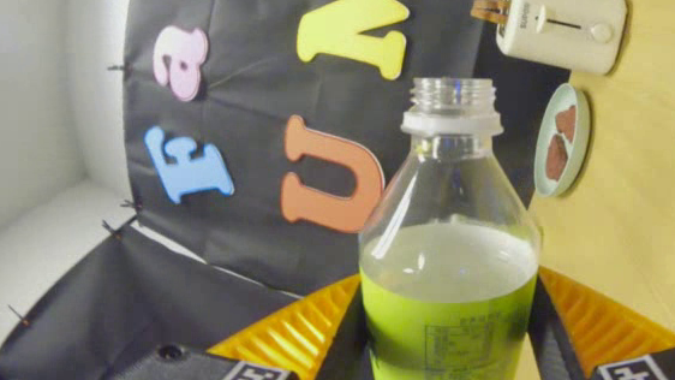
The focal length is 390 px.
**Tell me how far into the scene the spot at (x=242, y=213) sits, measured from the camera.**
120.4 centimetres

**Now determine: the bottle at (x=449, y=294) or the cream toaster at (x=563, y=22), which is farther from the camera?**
The cream toaster

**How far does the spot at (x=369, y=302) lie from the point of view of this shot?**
11.5 centimetres

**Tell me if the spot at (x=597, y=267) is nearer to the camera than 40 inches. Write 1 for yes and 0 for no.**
1

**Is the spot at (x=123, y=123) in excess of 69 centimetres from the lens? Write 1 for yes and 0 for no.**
1

